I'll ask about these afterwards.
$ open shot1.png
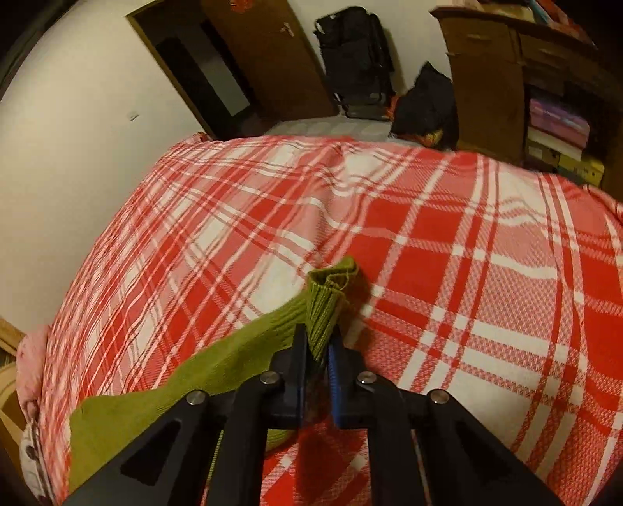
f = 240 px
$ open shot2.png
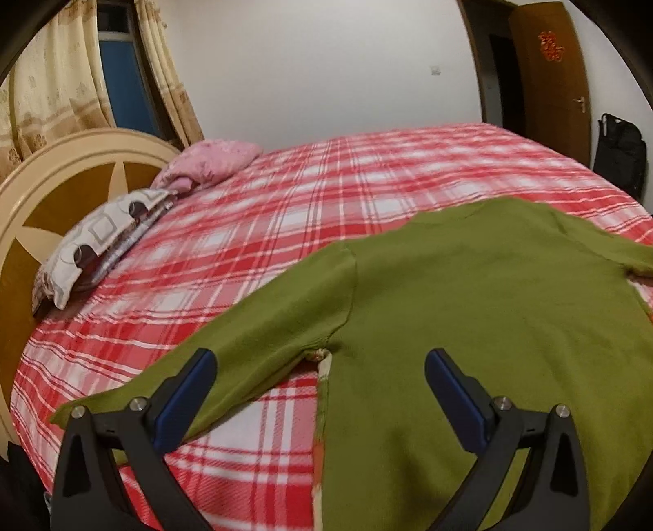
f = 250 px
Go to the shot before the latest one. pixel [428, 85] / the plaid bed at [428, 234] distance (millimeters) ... 1499
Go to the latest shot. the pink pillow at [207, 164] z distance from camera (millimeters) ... 888
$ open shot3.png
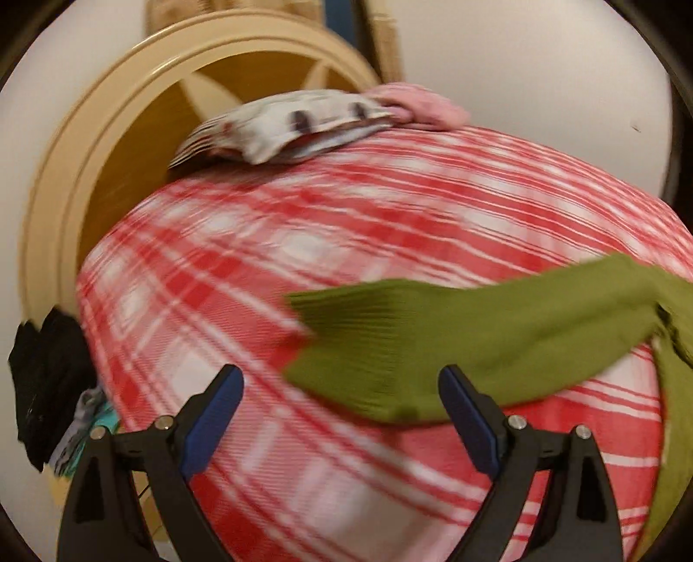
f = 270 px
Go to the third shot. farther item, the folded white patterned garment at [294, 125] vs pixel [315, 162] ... pixel [315, 162]
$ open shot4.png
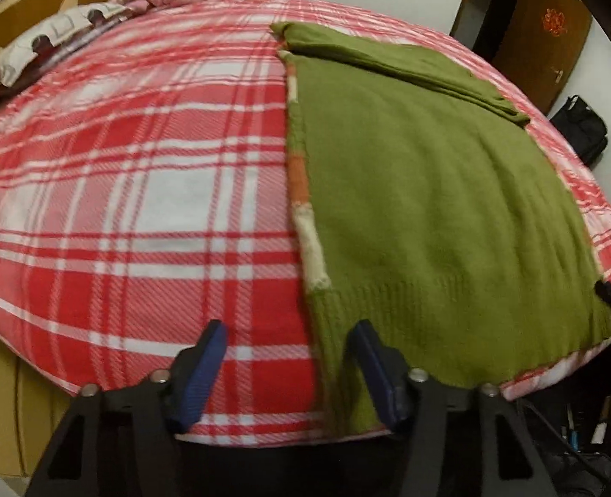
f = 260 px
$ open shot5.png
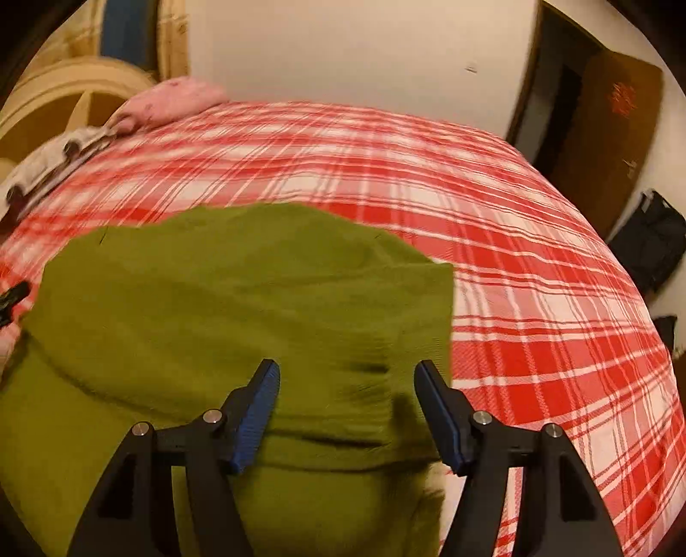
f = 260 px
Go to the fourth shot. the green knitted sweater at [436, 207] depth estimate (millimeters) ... 149
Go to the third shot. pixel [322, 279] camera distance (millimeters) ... 226
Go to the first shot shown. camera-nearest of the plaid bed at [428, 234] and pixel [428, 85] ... plaid bed at [428, 234]
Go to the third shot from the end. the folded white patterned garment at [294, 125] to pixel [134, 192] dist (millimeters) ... 432
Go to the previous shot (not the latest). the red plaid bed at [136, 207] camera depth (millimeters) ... 128
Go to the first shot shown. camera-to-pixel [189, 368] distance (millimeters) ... 161
